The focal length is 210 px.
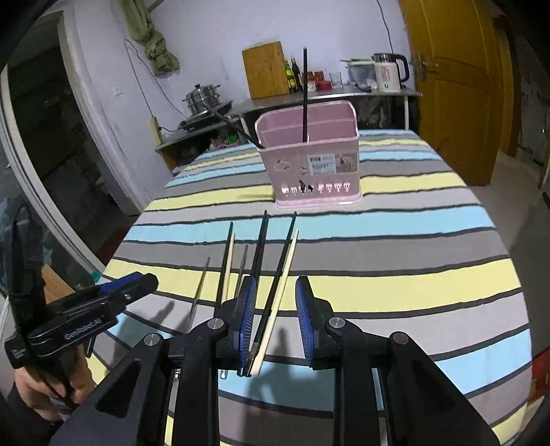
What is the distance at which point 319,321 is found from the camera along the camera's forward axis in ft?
0.256

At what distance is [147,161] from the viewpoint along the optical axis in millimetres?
1307

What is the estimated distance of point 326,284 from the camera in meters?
0.225

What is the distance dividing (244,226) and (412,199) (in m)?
0.271

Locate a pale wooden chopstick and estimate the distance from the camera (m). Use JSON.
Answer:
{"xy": [275, 309], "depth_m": 0.221}

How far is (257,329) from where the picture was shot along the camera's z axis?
20.8 cm

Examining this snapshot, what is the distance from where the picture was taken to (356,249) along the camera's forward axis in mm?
245

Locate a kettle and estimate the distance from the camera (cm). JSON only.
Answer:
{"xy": [388, 74], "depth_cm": 76.4}

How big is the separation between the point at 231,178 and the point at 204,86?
1192 millimetres

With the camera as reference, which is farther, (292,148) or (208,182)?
(208,182)

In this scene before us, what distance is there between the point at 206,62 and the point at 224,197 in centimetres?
159.5

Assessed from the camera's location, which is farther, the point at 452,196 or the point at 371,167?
the point at 371,167

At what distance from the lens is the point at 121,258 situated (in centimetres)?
37.3

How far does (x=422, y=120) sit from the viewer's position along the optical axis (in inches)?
37.82

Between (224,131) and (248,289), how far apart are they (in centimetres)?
140.6

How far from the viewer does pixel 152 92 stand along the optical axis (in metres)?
1.208

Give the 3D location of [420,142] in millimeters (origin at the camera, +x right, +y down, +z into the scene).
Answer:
(378, -224, 412)

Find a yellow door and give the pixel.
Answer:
[454, 86]

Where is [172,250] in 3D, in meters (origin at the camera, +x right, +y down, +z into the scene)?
(-0.178, 0.037, 0.342)

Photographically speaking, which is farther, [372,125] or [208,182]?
[372,125]

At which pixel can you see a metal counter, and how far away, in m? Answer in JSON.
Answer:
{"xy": [330, 94], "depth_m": 0.955}
